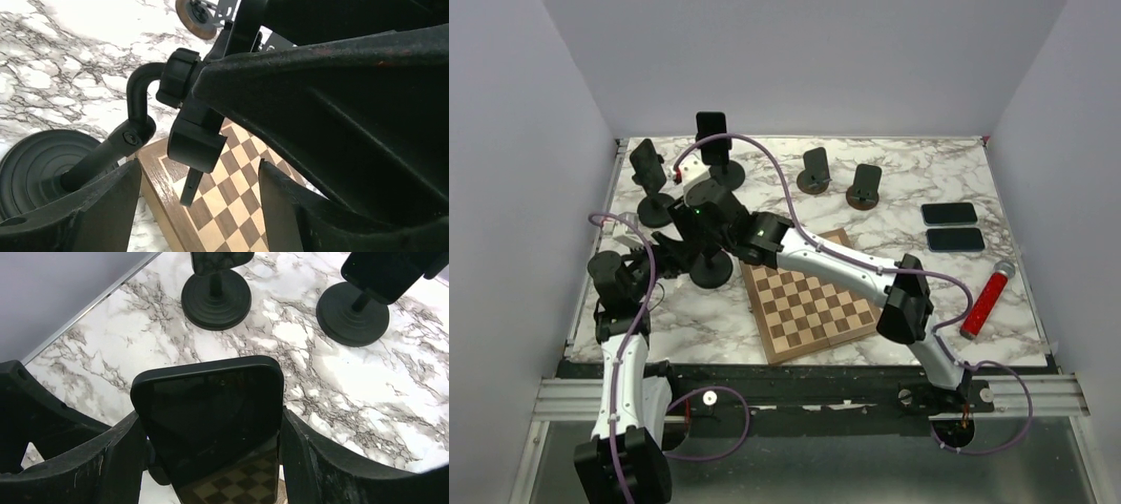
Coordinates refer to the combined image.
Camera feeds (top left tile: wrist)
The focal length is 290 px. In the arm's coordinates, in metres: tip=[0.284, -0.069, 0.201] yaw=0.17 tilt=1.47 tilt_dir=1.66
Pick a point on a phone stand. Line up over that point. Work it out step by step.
Phone stand: pixel (37, 173)
Spot straight below the gripper: (75, 235)
Gap right in the picture ≈ -0.048 m
Gap up in the picture ≈ 0.043 m
Picture right, in the arm's axes = (cos(yaw), sin(yaw)) = (cos(0.17), sin(0.17)) = (0.986, 0.169)
Picture up, in the arm's axes = (-sin(yaw), cos(yaw)) = (-0.169, 0.986)
Move = gap right × picture right + gap up × picture up = -0.048 × (0.986, 0.169) + 0.043 × (-0.169, 0.986) = (-0.055, 0.034) m
Target = tip + move = (0.284, -0.069) + (-0.055, 0.034) = (0.229, -0.035) m
Length of the move = √((-0.055)² + 0.034²) = 0.065 m
Lined up to begin with (within 0.02 m)? 0.065 ≥ 0.02, so no
